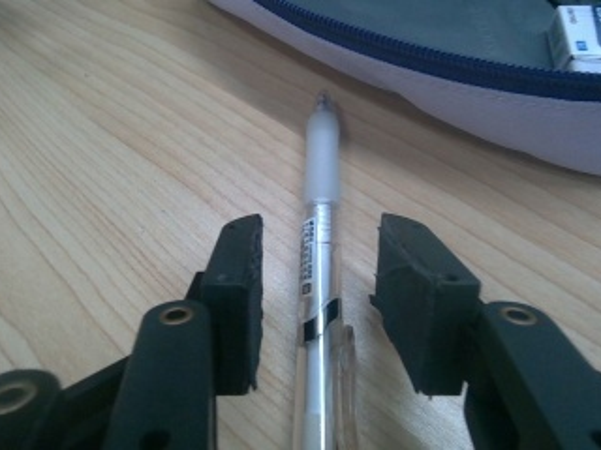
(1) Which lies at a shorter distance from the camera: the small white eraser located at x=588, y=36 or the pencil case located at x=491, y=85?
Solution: The pencil case is in front.
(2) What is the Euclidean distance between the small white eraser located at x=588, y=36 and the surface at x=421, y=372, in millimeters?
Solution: Straight line: 144 millimeters.
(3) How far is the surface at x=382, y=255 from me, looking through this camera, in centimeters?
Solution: I'd estimate 9 centimeters.
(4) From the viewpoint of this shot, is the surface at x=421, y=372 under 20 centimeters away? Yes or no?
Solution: yes
